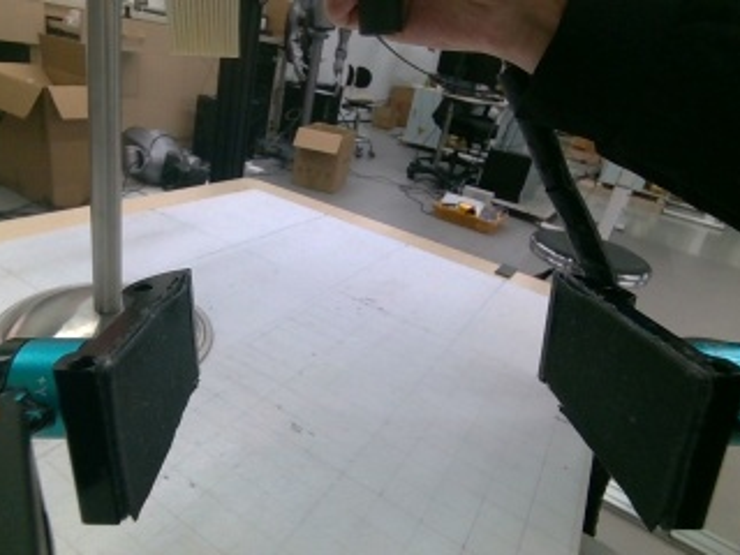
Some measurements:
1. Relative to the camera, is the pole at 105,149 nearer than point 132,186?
yes
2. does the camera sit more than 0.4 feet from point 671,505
no
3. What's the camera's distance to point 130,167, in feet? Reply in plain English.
7.6 feet or so.
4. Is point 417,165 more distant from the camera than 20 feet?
no
